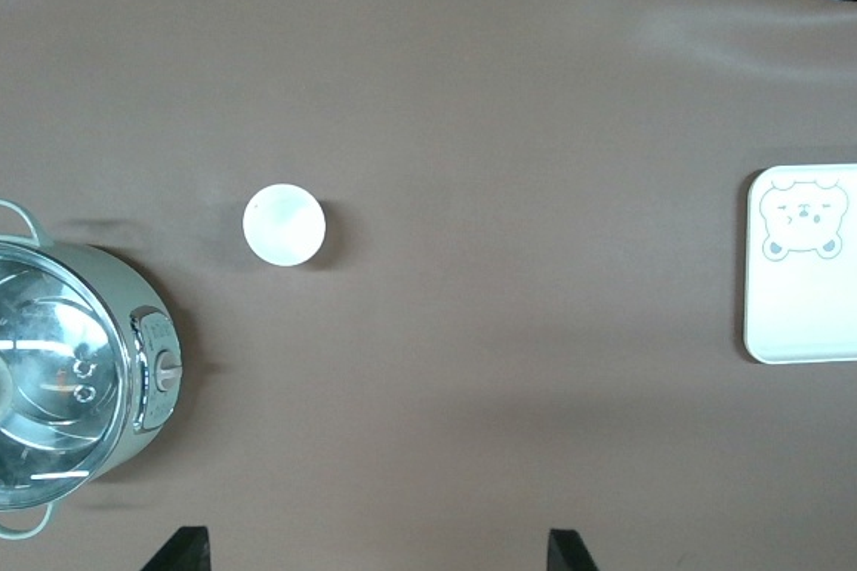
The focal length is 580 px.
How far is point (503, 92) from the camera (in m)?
0.617
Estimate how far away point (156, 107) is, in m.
0.604
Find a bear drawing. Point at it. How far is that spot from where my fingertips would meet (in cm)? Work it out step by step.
Where the fingertips would meet: at (378, 560), depth ~ 16.4 cm
Bear drawing: at (802, 212), depth ~ 64.0 cm
Forward = object depth - fingertip depth = 64.0 - 16.4 = 47.6 cm
Right of the fingertips ~ 44.8 cm
Down from the fingertips ~ -21.0 cm
Straight-line distance = sqrt(forward**2 + right**2 + down**2) = sqrt(47.6**2 + 44.8**2 + (-21.0)**2) = 68.7 cm
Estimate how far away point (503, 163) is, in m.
0.625
